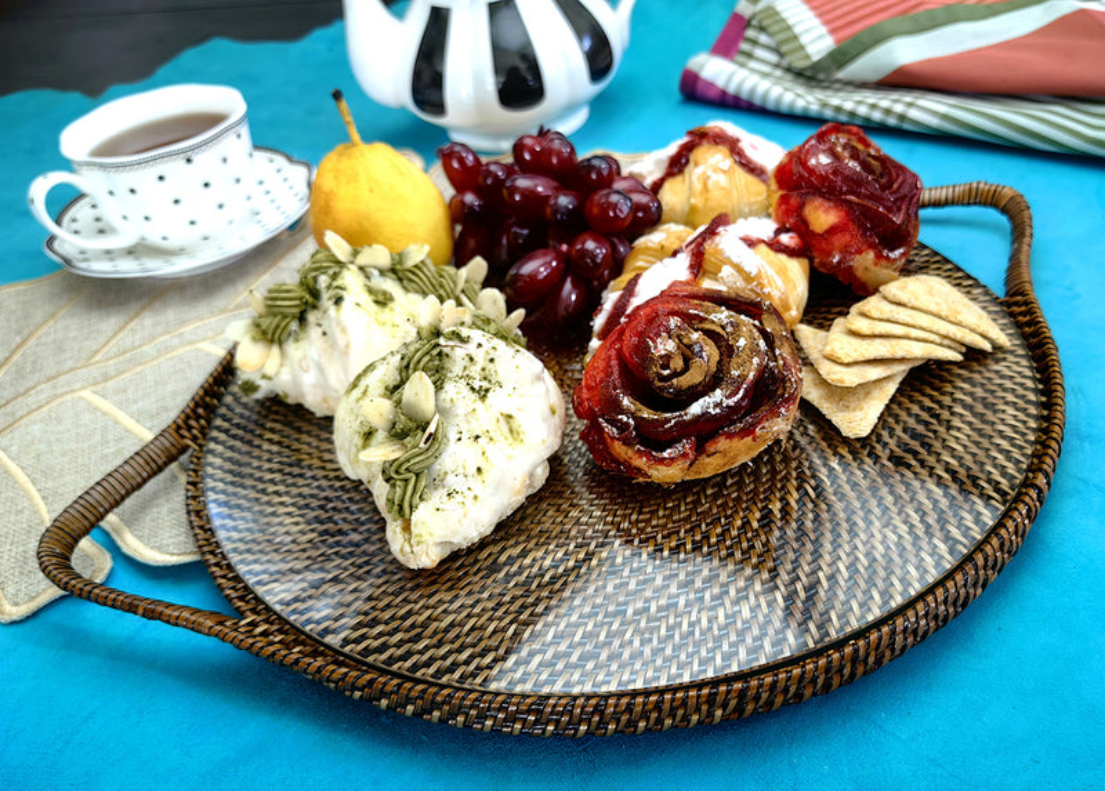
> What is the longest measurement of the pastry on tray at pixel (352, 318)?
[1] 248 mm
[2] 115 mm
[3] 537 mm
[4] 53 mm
[2]
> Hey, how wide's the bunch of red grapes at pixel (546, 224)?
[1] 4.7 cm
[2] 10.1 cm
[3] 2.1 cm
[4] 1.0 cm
[2]
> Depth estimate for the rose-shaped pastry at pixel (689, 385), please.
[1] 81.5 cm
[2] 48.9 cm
[2]
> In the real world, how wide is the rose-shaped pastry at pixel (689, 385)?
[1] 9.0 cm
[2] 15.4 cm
[1]
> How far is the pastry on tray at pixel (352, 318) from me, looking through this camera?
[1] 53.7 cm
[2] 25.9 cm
[1]
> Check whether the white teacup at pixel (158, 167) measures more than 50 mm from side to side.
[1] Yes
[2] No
[1]
